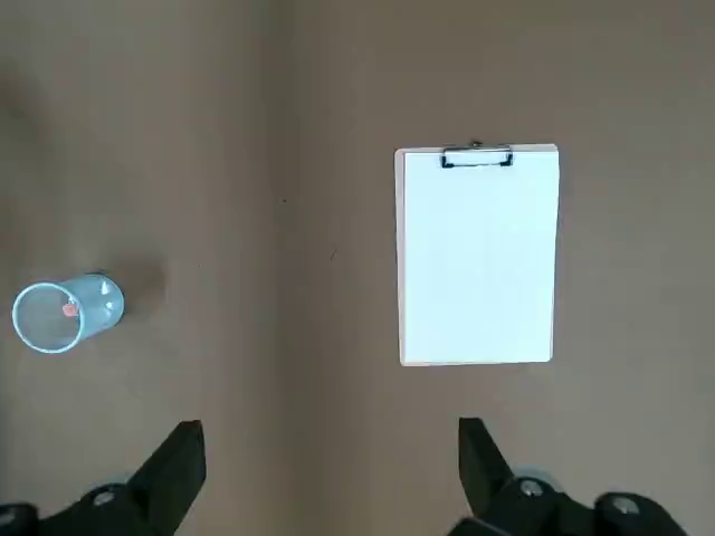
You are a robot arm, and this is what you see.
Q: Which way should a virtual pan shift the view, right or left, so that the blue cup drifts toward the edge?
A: right
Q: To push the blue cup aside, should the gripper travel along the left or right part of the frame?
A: left
